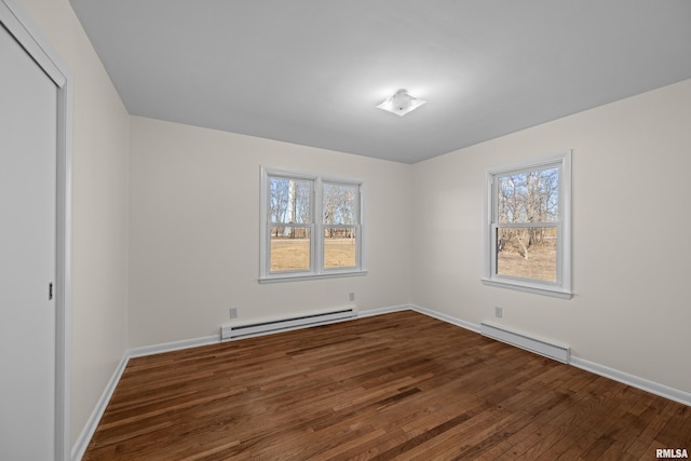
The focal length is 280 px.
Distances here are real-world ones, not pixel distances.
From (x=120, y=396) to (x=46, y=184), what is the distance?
1.84 m

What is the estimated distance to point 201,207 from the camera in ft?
11.1

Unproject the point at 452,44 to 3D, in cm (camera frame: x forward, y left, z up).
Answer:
(191, -72, 125)

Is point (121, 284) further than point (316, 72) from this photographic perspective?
Yes

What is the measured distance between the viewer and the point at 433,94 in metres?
2.58

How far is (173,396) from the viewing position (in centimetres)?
231

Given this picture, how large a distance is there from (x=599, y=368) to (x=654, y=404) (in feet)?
1.60

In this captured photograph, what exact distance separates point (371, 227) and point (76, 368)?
12.2 ft

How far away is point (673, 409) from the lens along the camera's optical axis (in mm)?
2174

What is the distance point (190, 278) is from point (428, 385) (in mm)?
2792

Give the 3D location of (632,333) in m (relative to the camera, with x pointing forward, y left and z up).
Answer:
(2.56, -2.58, -0.92)

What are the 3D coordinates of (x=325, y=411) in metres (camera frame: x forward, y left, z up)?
(2.13, 0.15, -1.36)

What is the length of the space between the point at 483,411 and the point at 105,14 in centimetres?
362

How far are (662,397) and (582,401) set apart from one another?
70 centimetres

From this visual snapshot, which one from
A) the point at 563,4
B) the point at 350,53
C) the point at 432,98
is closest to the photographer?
the point at 563,4

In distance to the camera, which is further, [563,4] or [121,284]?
[121,284]

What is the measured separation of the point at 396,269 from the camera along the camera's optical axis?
4918 mm

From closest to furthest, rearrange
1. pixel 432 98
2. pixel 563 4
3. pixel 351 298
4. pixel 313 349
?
pixel 563 4 → pixel 432 98 → pixel 313 349 → pixel 351 298

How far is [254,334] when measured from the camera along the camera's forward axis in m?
3.62

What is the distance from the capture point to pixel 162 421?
2008mm

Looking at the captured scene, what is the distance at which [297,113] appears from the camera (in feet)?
9.88

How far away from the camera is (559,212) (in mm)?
3143

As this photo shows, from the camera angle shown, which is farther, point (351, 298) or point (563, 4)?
point (351, 298)
